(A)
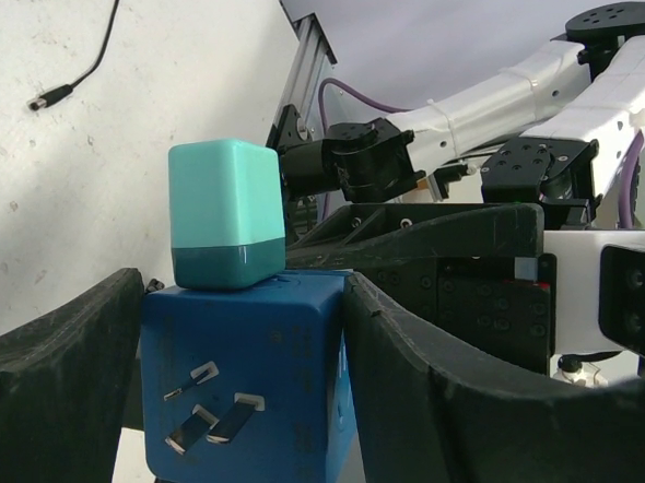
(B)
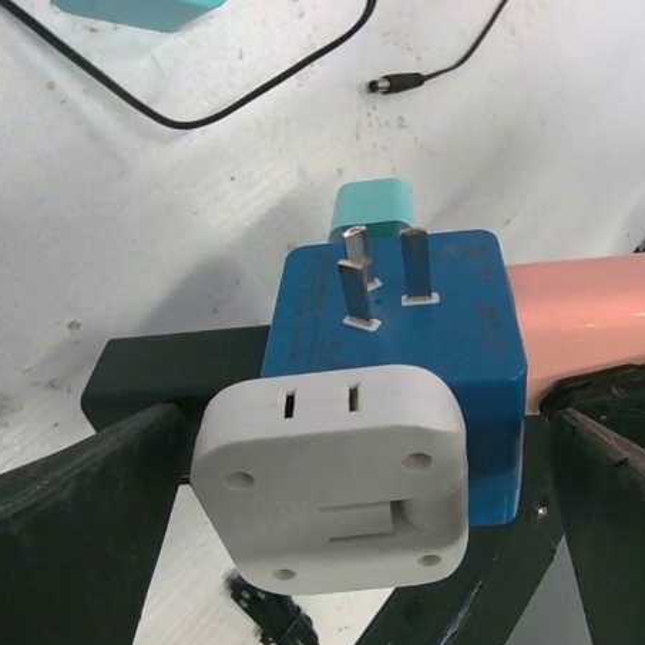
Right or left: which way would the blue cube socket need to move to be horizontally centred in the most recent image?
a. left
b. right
a. left
